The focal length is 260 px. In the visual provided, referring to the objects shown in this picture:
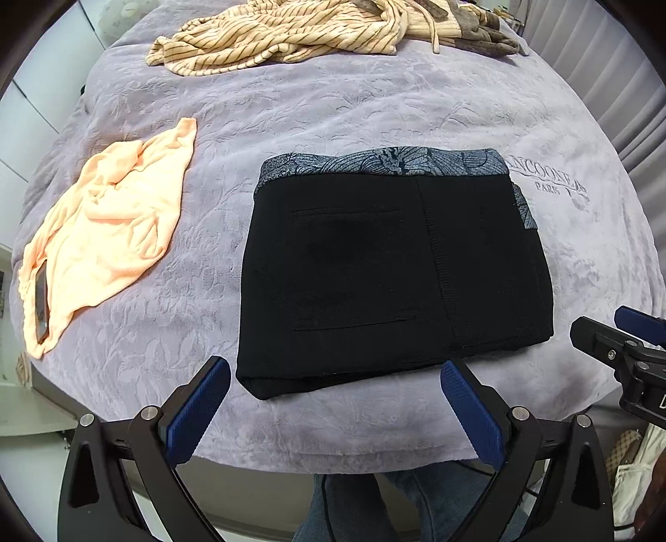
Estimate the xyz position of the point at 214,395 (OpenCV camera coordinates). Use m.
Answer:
(-0.050, 0.047, 0.091)

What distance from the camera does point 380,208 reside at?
206 millimetres

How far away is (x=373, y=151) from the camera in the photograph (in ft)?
0.69

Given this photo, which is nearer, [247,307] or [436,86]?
[247,307]

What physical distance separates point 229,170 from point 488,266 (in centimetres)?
31.2

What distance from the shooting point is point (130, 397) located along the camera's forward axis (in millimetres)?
209

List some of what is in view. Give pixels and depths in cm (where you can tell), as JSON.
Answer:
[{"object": "black pants", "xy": [391, 267], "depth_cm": 19.7}, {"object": "crumpled peach garment", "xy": [108, 225]}, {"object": "striped garment", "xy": [274, 37]}]

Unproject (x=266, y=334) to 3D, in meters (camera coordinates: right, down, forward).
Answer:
(-0.053, 0.040, 0.191)

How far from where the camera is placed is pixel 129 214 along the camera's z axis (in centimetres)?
24.3

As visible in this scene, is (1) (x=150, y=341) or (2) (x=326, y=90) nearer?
(1) (x=150, y=341)

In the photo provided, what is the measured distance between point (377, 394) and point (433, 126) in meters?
0.35

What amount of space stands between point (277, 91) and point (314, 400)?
0.43 meters

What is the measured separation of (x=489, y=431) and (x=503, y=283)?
161 millimetres

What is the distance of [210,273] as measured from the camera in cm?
25.1

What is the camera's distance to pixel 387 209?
20.6 cm

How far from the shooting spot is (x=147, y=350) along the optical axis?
0.739 feet

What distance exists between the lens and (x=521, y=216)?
210 millimetres

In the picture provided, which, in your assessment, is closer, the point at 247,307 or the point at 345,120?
the point at 247,307
